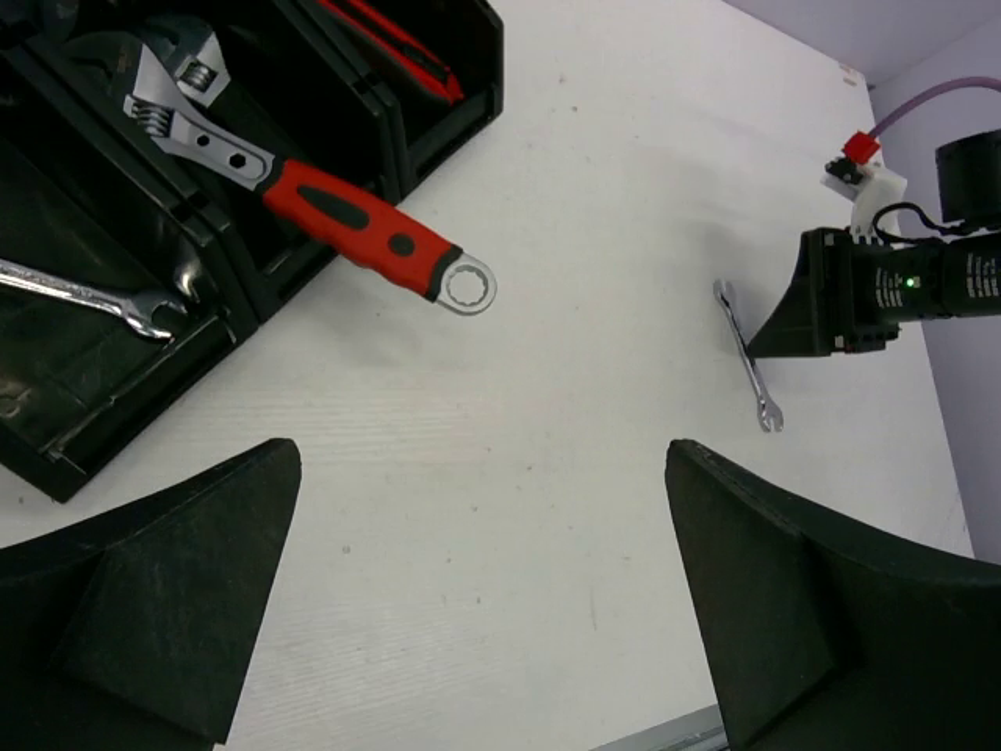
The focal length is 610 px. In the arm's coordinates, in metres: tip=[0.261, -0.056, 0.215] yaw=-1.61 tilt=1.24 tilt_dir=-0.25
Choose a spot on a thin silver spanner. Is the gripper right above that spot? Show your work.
Thin silver spanner: pixel (77, 288)
Where the gripper would land: (288, 516)
Offset right in the picture ≈ -0.113 m
Offset up in the picture ≈ 0.105 m
Picture right, in the arm's axes = (cos(yaw), sin(yaw)) = (cos(-1.61), sin(-1.61)) = (-0.039, -0.999)
Picture up, in the arm's axes = (-sin(yaw), cos(yaw)) = (0.999, -0.039)
Move = offset right × picture right + offset up × picture up = -0.113 × (-0.039, -0.999) + 0.105 × (0.999, -0.039) = (0.109, 0.109) m
Goal = tip + move = (0.261, -0.056) + (0.109, 0.109) = (0.370, 0.053) m
Distance to move = √(0.109² + 0.109²) = 0.154 m
Lined up (within 0.02 m)? 0.154 ≥ 0.02, so no
